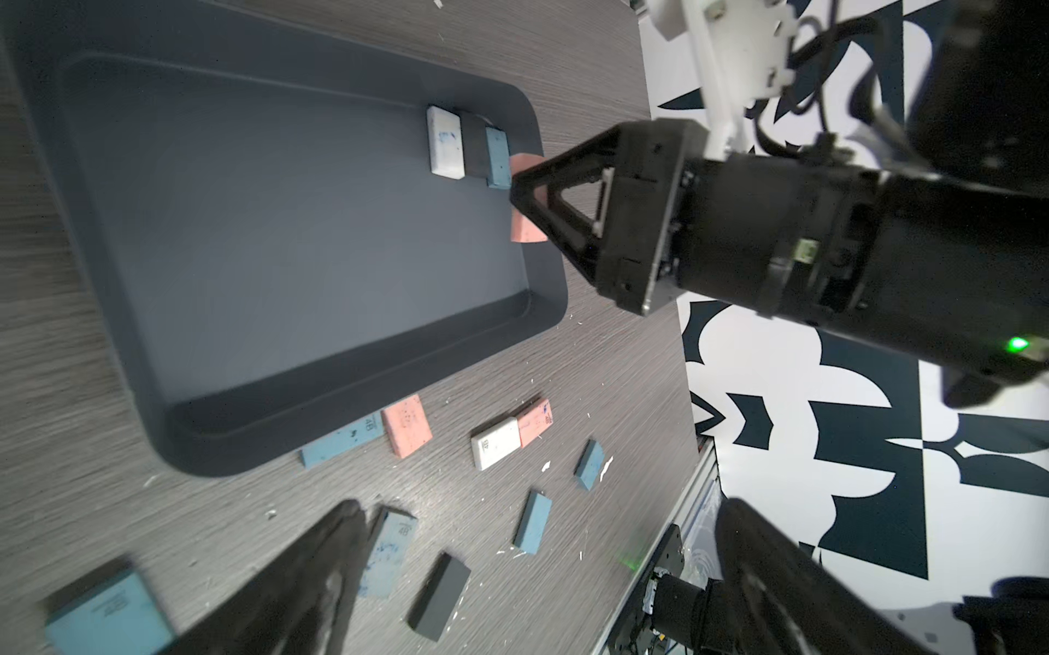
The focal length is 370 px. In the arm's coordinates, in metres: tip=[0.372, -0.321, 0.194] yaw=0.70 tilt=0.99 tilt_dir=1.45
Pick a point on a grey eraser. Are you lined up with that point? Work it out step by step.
Grey eraser: pixel (428, 619)
Where the gripper would land if it went straight down: (316, 443)
Offset right in the picture ≈ 0.079 m
Offset up in the picture ≈ -0.120 m
Picture right, in the arm's axes = (cos(yaw), sin(yaw)) = (cos(0.70), sin(0.70)) = (0.765, 0.644)
Picture up, in the arm's axes = (-sin(yaw), cos(yaw)) = (-0.644, 0.765)
Move = offset right · picture right + offset up · picture up = 0.079 · (0.765, 0.644) + (-0.120) · (-0.644, 0.765) = (0.138, -0.041) m
Goal = tip + move = (0.372, -0.321) + (0.138, -0.041) = (0.510, -0.362) m
Length of the move = √(0.138² + (-0.041)²) = 0.144 m
Lined up (within 0.02 m)? 0.144 ≥ 0.02, so no
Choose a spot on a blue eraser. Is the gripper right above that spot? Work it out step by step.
Blue eraser: pixel (537, 510)
Where the gripper would land if it went straight down: (316, 443)
Offset right in the picture ≈ 0.191 m
Offset up in the picture ≈ -0.082 m
Picture right, in the arm's axes = (cos(yaw), sin(yaw)) = (cos(0.70), sin(0.70)) = (0.765, 0.644)
Picture up, in the arm's axes = (-sin(yaw), cos(yaw)) = (-0.644, 0.765)
Move = offset right · picture right + offset up · picture up = 0.191 · (0.765, 0.644) + (-0.082) · (-0.644, 0.765) = (0.199, 0.060) m
Goal = tip + move = (0.372, -0.321) + (0.199, 0.060) = (0.571, -0.261) m
Length of the move = √(0.199² + 0.060²) = 0.208 m
Lined up (within 0.02 m)? 0.208 ≥ 0.02, so no
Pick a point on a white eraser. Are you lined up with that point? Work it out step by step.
White eraser: pixel (442, 121)
Where the gripper would land if it went straight down: (316, 443)
Offset right in the picture ≈ 0.067 m
Offset up in the picture ≈ 0.208 m
Picture right, in the arm's axes = (cos(yaw), sin(yaw)) = (cos(0.70), sin(0.70)) = (0.765, 0.644)
Picture up, in the arm's axes = (-sin(yaw), cos(yaw)) = (-0.644, 0.765)
Move = offset right · picture right + offset up · picture up = 0.067 · (0.765, 0.644) + 0.208 · (-0.644, 0.765) = (-0.083, 0.202) m
Goal = tip + move = (0.372, -0.321) + (-0.083, 0.202) = (0.289, -0.119) m
Length of the move = √((-0.083)² + 0.202²) = 0.218 m
Lined up (within 0.02 m)? 0.218 ≥ 0.02, so no
